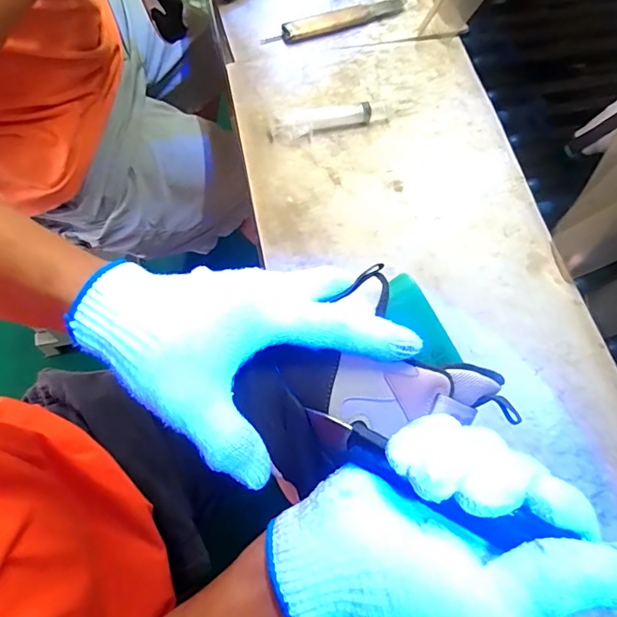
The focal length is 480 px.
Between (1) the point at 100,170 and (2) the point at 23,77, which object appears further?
(1) the point at 100,170

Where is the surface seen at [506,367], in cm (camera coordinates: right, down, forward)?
(18.0, 5.4, 45.0)

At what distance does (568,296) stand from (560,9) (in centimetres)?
51.5

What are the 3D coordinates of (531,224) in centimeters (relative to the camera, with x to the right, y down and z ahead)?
(23.2, -8.7, 51.7)

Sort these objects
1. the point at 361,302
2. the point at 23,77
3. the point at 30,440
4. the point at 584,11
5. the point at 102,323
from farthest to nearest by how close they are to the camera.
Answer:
the point at 584,11
the point at 23,77
the point at 30,440
the point at 361,302
the point at 102,323

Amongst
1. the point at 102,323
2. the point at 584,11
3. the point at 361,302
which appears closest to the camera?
the point at 102,323

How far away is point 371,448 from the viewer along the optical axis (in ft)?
0.821

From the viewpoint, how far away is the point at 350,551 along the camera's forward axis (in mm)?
222

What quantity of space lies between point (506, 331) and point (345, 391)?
0.250 meters

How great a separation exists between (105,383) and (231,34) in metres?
0.457

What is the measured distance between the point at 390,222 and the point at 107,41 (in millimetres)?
498

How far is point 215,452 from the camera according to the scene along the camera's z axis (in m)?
0.254

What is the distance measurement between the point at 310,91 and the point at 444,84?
162 millimetres

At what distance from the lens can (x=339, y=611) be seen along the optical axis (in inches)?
8.61

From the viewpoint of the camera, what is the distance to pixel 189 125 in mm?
764

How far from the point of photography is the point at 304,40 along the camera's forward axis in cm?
60.9

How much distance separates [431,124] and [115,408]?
47.9 centimetres

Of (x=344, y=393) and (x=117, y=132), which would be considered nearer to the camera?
(x=344, y=393)

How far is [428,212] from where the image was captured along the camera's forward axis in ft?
1.693

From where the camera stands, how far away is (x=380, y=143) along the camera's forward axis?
0.553m

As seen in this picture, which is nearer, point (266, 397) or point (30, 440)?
point (266, 397)

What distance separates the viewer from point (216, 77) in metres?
0.980

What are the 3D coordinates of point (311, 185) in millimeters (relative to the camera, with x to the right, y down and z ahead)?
(2, -131, 521)
